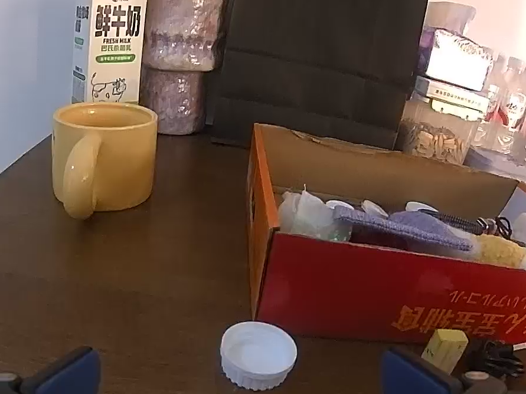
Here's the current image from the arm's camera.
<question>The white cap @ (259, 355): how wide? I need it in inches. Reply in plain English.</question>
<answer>Something like 1.6 inches.</answer>
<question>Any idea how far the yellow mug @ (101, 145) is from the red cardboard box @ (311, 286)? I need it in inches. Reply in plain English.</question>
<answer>Estimated: 8.0 inches.</answer>
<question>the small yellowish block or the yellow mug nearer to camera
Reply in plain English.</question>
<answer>It's the small yellowish block.</answer>
